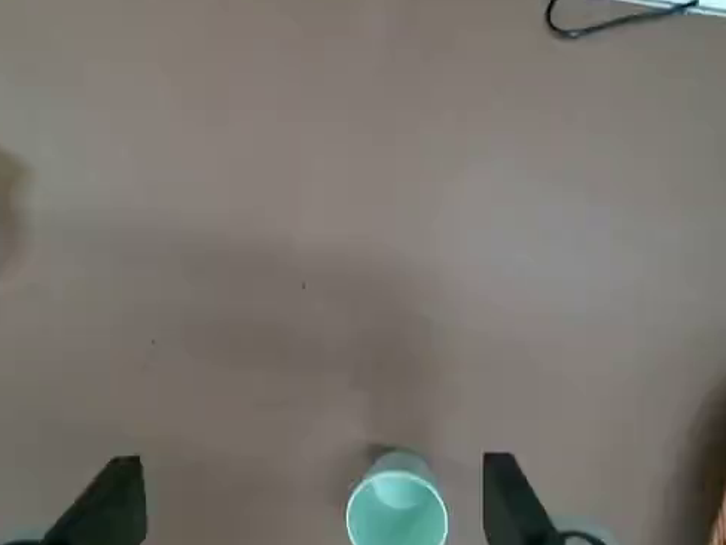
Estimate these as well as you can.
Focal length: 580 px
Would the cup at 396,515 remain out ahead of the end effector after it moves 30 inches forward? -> no
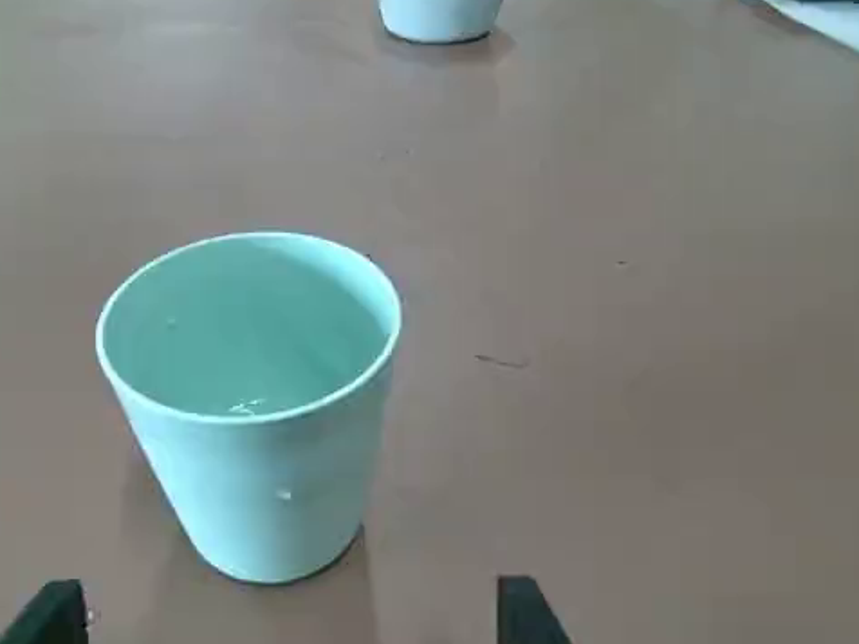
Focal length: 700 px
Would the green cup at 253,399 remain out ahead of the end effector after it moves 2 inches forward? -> yes
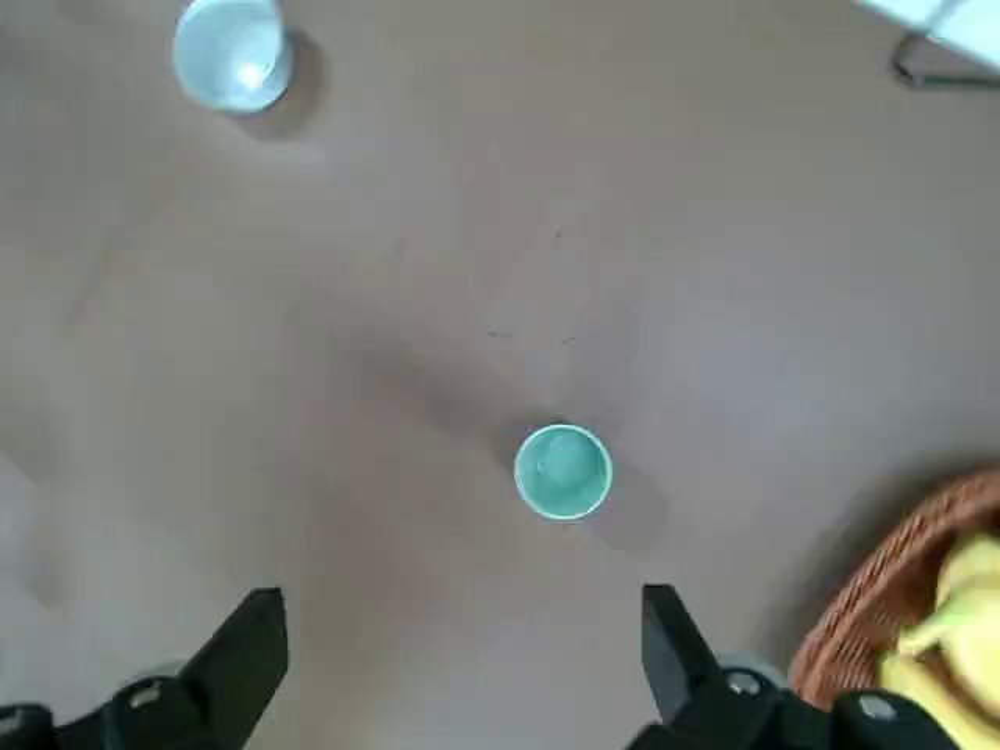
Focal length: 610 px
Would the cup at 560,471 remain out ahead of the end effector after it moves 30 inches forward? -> no
